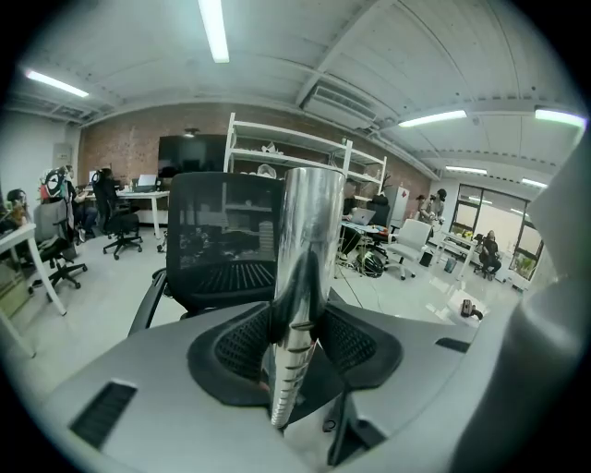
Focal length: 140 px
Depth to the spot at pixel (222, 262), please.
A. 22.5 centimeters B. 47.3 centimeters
B.
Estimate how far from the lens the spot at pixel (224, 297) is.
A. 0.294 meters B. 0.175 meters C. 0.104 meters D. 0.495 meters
D.
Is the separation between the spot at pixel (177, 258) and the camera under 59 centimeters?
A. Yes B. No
A.
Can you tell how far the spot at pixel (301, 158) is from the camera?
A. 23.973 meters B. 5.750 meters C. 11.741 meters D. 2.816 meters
D.
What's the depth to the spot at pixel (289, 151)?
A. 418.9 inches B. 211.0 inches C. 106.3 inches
C.
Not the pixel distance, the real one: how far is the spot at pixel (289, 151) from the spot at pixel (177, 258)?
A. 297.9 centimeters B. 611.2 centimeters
A.
